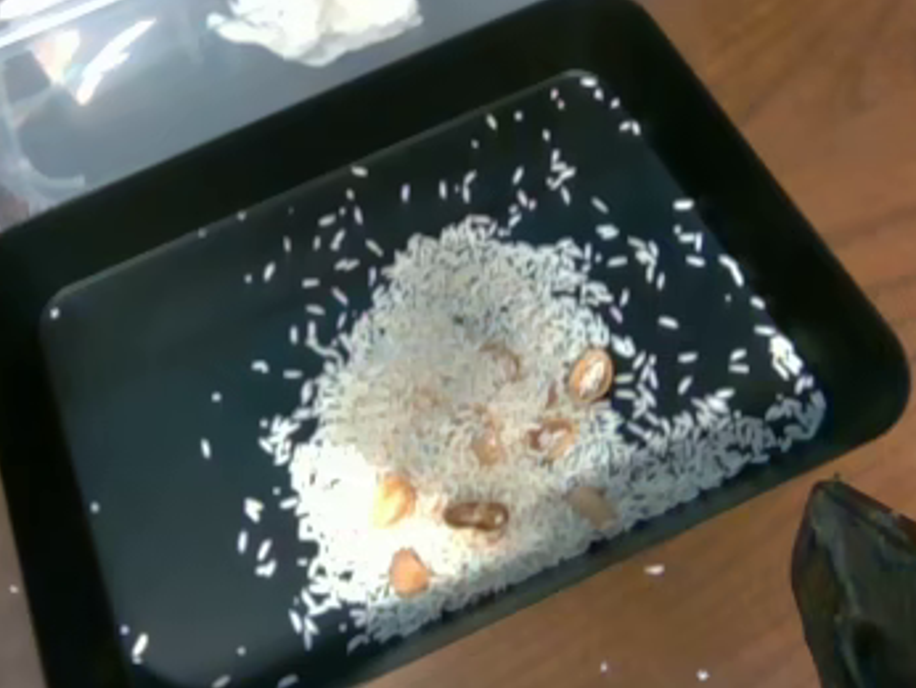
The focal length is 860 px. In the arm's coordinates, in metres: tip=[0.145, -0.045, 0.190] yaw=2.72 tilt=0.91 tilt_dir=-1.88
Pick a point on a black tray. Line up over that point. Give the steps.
Black tray: pixel (123, 321)
Where the gripper would land: (445, 633)
Gap right in the picture ≈ -0.119 m
Gap up in the picture ≈ 0.109 m
Picture right, in the arm's axes = (cos(yaw), sin(yaw)) = (cos(2.72), sin(2.72)) = (-0.912, 0.409)
Picture up, in the arm's axes = (-sin(yaw), cos(yaw)) = (-0.409, -0.912)
Move = gap right * picture right + gap up * picture up = -0.119 * (-0.912, 0.409) + 0.109 * (-0.409, -0.912) = (0.064, -0.148) m
Target = tip + move = (0.145, -0.045) + (0.064, -0.148) = (0.209, -0.193) m
Distance to move = sqrt(0.064^2 + (-0.148)^2) = 0.161 m
Lined up already (within 0.02 m)? 0.161 >= 0.02, so no
